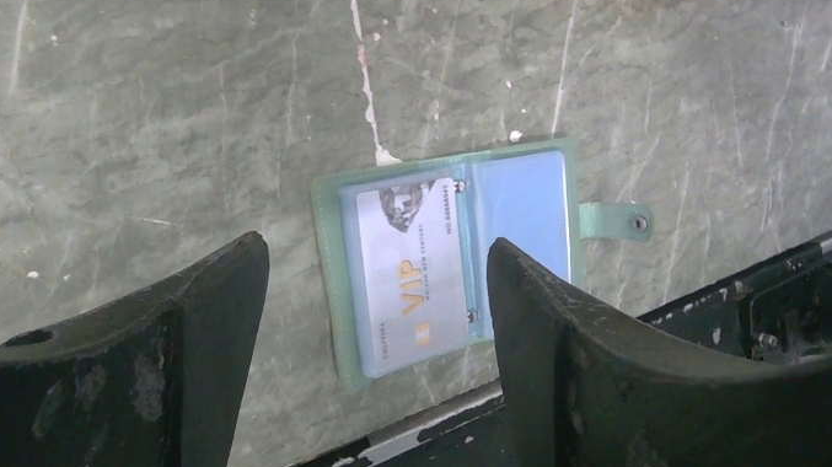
How far ahead along the tool axis is the sage-green folding card holder located at x=412, y=215 from the TCP, in millimeters? Answer: 68
Work out how far left or right the sage-green folding card holder located at x=412, y=215 is from the claw. In millimeters, please. Positive means left. Answer: -12
